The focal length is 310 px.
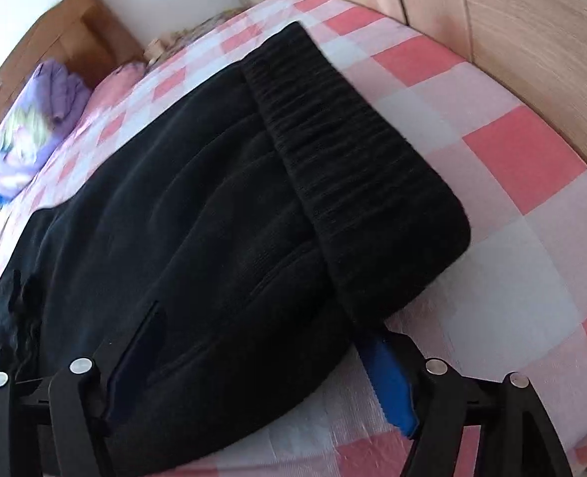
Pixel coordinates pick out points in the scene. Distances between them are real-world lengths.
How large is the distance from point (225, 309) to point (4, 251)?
0.612 meters

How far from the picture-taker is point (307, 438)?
10.5 cm

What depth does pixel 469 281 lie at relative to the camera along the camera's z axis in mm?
110

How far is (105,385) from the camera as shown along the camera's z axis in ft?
0.195

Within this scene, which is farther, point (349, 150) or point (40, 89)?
point (40, 89)

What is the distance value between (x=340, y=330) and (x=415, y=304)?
0.034 metres

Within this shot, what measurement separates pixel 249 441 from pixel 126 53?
180.4 cm

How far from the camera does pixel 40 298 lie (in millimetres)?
214

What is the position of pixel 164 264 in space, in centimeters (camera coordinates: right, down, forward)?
(-7.0, 1.5, 15.8)

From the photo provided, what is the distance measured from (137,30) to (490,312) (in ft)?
6.252

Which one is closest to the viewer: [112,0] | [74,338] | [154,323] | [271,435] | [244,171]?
[154,323]

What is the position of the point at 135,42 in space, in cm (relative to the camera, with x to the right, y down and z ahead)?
(-84.5, -109.0, 129.1)

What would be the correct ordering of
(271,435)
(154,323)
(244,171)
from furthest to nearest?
(244,171) > (271,435) > (154,323)

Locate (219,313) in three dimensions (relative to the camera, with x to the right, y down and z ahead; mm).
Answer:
(-30, 32, 124)

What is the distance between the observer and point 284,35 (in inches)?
6.68

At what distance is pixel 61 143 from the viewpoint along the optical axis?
0.982 m

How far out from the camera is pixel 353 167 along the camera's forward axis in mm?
117

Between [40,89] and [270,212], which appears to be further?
[40,89]

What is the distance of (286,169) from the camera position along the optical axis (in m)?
0.134

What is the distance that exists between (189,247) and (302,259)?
61 mm

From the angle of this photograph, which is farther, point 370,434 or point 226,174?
point 226,174

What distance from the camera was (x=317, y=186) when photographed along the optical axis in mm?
120

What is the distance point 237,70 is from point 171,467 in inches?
9.36
